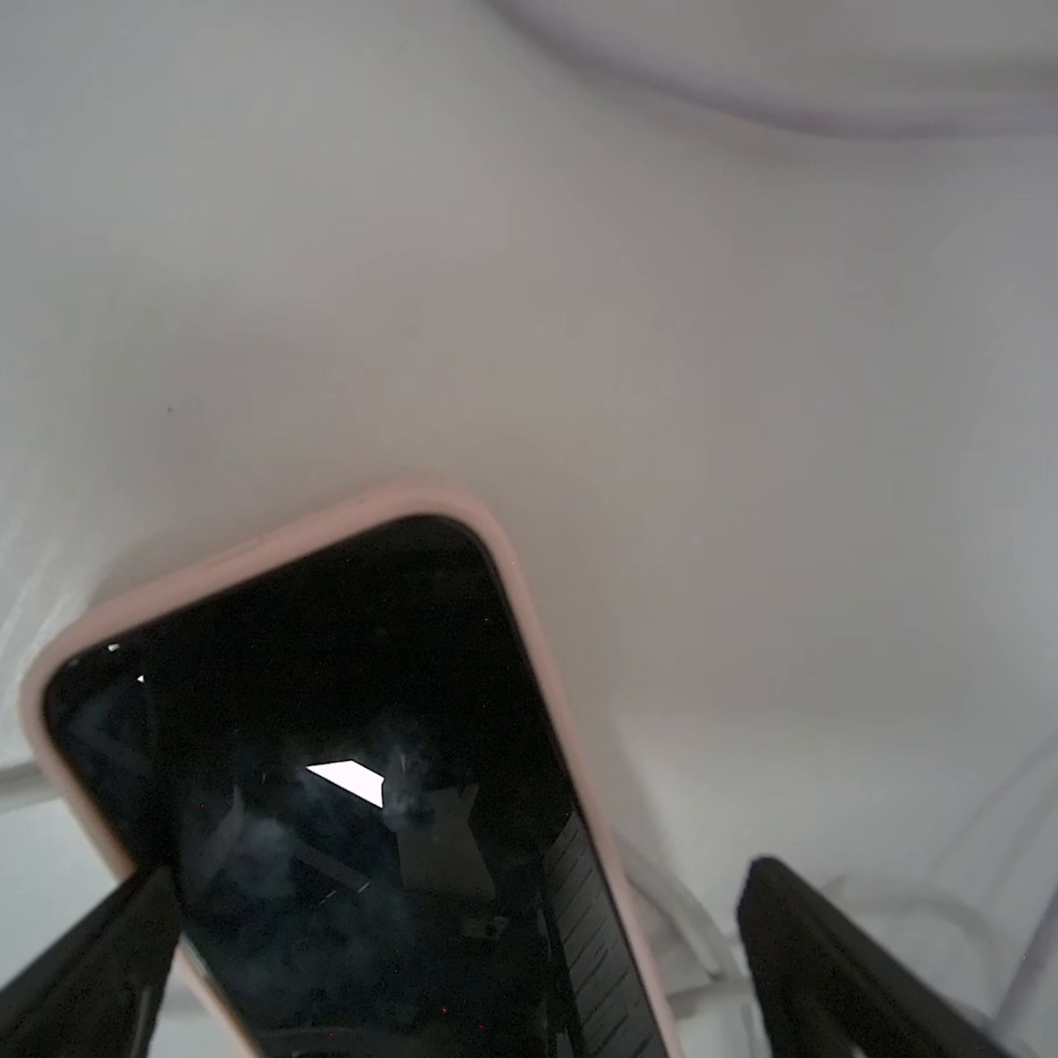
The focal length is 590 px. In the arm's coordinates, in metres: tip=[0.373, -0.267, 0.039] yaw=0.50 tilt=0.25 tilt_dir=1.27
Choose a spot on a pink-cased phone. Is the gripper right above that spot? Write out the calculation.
Pink-cased phone: at (104, 622)
Where the gripper would land: (456, 830)
Gap right in the picture: about -0.055 m
Gap up in the picture: about 0.038 m
Picture right, in the arm's axes = (cos(yaw), sin(yaw)) = (cos(0.50), sin(0.50)) = (0.878, 0.479)
Picture up, in the arm's axes = (-sin(yaw), cos(yaw)) = (-0.479, 0.878)
Move = gap right * picture right + gap up * picture up = -0.055 * (0.878, 0.479) + 0.038 * (-0.479, 0.878) = (-0.066, 0.007) m
Target = tip + move = (0.373, -0.267) + (-0.066, 0.007) = (0.307, -0.260) m
Distance to move = sqrt((-0.066)^2 + 0.007^2) = 0.066 m
Lined up (within 0.02 m)? 0.066 >= 0.02, so no
